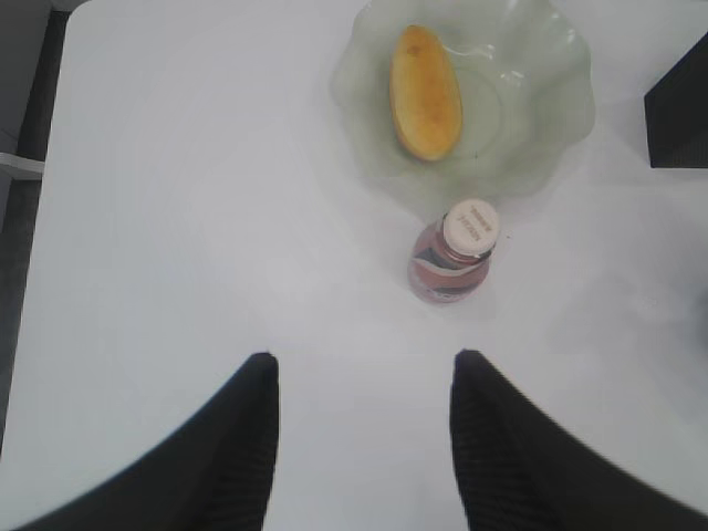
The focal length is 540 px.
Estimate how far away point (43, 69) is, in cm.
131.6
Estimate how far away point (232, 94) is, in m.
0.52
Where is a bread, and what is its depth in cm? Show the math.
Location: (423, 94)
Opposite edges: (416, 26), (433, 161)
Size in the image = √((433 - 416)² + (161 - 26)²) = 136 px
Actual size ≈ 11.7 cm
Distance from the camera = focal length × actual size / size in the image = 540 × 11.7 / 136 = 46.5 cm
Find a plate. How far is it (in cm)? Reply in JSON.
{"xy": [530, 121], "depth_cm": 49.5}
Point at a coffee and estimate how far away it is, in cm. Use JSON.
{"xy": [454, 252], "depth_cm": 33.0}
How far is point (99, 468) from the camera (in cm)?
45.1
